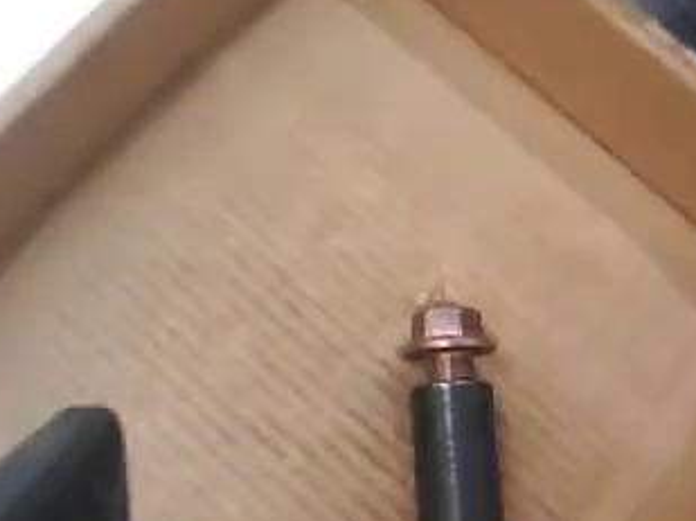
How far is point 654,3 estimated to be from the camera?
27.9 cm

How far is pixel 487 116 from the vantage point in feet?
0.862

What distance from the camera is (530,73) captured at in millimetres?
260

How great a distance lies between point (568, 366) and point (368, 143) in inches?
2.76

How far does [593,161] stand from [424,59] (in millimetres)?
48

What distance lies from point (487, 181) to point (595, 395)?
56mm

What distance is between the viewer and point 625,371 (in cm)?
25.3

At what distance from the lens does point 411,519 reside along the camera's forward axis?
24.2cm

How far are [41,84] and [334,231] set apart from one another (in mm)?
72

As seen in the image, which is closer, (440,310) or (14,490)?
(14,490)

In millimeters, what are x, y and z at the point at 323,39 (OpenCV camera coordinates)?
(-6, -53, 264)

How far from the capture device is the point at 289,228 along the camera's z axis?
0.254m

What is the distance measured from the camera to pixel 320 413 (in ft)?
0.807

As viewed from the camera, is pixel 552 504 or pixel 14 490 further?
pixel 552 504

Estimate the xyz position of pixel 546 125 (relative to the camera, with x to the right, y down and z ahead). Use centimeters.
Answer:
(4.8, -3.3, 26.3)

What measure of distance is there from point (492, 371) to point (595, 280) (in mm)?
33

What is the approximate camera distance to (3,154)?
0.227 m

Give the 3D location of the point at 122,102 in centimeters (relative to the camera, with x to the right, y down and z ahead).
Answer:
(-5.1, -3.6, 25.0)

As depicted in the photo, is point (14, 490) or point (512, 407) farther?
point (512, 407)

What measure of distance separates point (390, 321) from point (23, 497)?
15.9 centimetres

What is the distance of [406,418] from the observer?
0.247m
